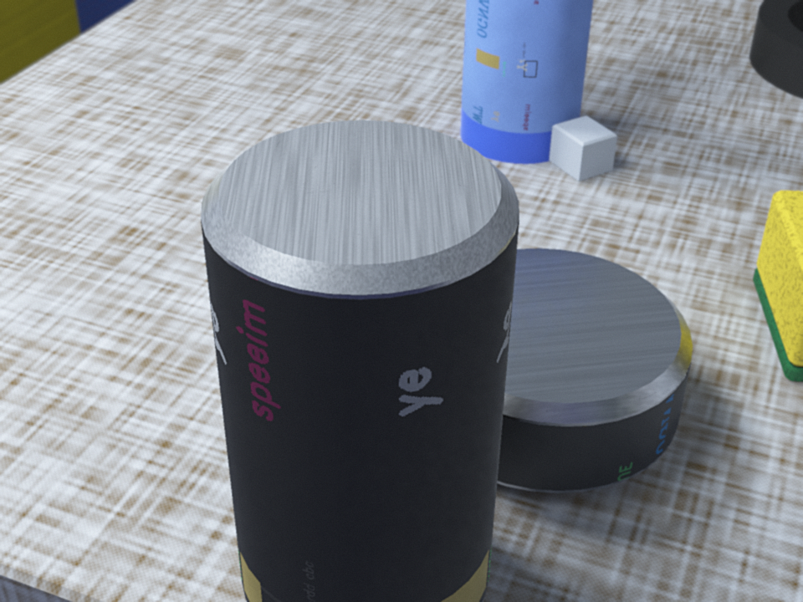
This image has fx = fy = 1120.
[INFO] farther object (pixel (534, 78) | the can seen at (362, 359)): pixel (534, 78)
[INFO] pixel (454, 589) distance from viewpoint: 269 mm
[INFO] the block seen at (582, 148)-pixel (767, 221) closer to camera: pixel (767, 221)
[INFO] camera depth of pixel (336, 8): 626 mm
